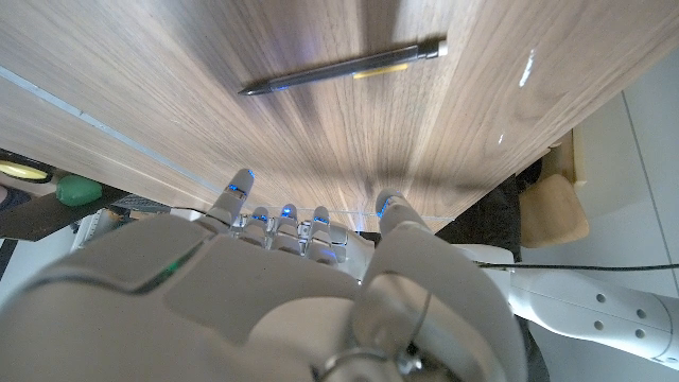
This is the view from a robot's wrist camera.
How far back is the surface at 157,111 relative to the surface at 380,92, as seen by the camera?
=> From the viewpoint, the surface at 157,111 is farther than the surface at 380,92 by approximately 2.1 inches.
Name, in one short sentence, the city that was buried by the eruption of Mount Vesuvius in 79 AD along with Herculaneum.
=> Pompeii was buried along with Herculaneum.
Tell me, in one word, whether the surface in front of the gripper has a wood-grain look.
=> Yes
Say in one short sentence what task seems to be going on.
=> The robot hand seems to be getting ready to pick up a mechanical pencil.
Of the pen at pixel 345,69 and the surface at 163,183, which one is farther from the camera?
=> Of the surface at 163,183 and the pen at pixel 345,69, the one sitting further away is the surface at 163,183.
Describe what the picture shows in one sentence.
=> A pale robot hand with several fingers is held over a wood-grain surface with a dark mechanical pencil lying on it.
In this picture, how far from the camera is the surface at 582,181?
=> The estimated depth of the surface at 582,181 from the camera is 29.5 inches.
